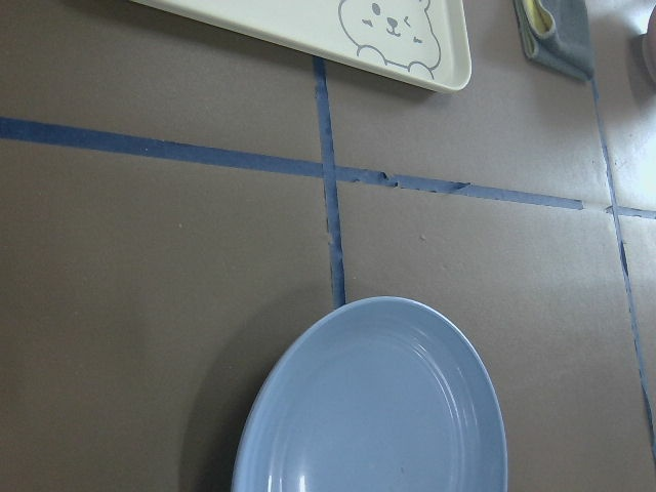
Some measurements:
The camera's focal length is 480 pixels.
Could you check which is nearer to the camera, pixel (x=163, y=284) or pixel (x=559, y=217)?
(A) pixel (x=163, y=284)
(B) pixel (x=559, y=217)
(A)
Could you check which is nearer to the camera, pixel (x=375, y=382) or pixel (x=72, y=148)?
(A) pixel (x=375, y=382)
(B) pixel (x=72, y=148)
(B)
Could you check which is nearer to the camera, pixel (x=586, y=394) or pixel (x=193, y=82)?
(A) pixel (x=193, y=82)
(B) pixel (x=586, y=394)
(A)
How far into the scene is pixel (x=376, y=55), counting from the camera?
(A) 7 inches
(B) 14 inches
(B)
Q: distance between pixel (x=586, y=394) and pixel (x=163, y=284)?
(A) 33 inches
(B) 16 inches
(B)
Between pixel (x=375, y=382) and pixel (x=193, y=82), what's the distance?
(A) 4 inches
(B) 8 inches
(B)
Please compute the straight-line distance between pixel (x=72, y=148) and pixel (x=376, y=55).
(A) 9 inches
(B) 14 inches
(A)
